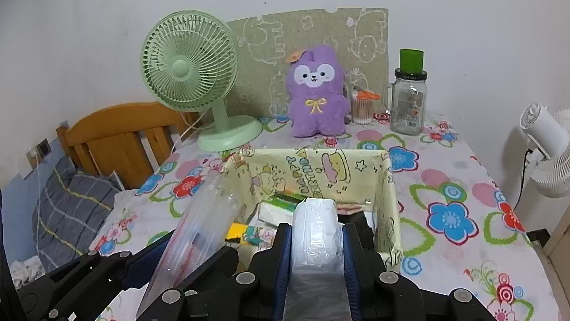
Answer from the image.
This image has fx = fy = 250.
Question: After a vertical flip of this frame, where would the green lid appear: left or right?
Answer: right

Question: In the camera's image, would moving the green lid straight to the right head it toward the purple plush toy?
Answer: no

